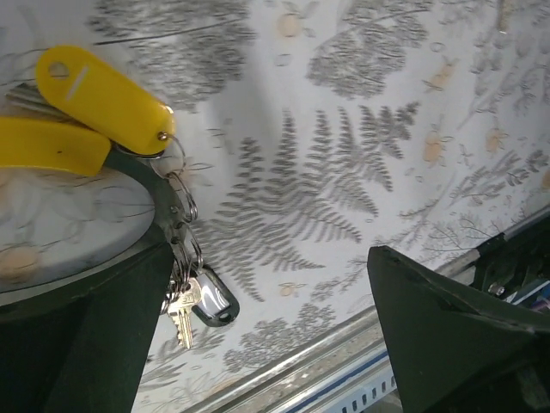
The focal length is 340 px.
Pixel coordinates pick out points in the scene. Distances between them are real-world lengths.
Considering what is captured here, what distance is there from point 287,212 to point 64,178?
0.103m

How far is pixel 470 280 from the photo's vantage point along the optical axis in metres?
0.301

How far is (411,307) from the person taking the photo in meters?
0.106

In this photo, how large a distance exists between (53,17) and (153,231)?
0.282 ft

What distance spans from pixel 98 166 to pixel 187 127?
38mm

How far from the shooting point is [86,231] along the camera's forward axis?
0.140m

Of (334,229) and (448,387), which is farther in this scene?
(334,229)

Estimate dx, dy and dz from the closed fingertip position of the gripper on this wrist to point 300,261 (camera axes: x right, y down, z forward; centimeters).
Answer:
(1.8, 1.1, 5.1)

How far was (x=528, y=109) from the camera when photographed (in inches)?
9.09

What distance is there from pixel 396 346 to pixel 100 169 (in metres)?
0.130

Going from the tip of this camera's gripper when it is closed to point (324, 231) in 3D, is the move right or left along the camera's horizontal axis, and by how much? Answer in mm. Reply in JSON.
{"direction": "right", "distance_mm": 32}

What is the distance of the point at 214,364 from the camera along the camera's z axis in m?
0.207

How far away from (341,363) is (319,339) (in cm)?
4.6

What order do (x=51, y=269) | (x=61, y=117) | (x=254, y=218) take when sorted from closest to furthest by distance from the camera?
(x=61, y=117) → (x=51, y=269) → (x=254, y=218)

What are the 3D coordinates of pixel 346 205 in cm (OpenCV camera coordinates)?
(4.1, -0.3, 19.7)

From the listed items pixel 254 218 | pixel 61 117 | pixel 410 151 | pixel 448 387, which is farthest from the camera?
pixel 410 151

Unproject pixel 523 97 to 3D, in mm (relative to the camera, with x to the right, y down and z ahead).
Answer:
(167, -77, 223)

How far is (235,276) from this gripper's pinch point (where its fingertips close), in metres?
0.044

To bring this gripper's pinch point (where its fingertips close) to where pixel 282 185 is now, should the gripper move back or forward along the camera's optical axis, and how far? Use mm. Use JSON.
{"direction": "forward", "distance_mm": 22}

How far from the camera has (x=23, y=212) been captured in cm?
12.7

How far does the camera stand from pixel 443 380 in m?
0.086

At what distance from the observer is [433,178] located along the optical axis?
0.719 ft

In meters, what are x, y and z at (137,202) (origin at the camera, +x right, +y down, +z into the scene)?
(-0.060, -0.004, 0.144)

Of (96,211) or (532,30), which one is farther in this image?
(532,30)

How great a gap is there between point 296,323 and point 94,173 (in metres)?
0.156

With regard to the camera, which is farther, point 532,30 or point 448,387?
point 532,30

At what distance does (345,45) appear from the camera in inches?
6.03
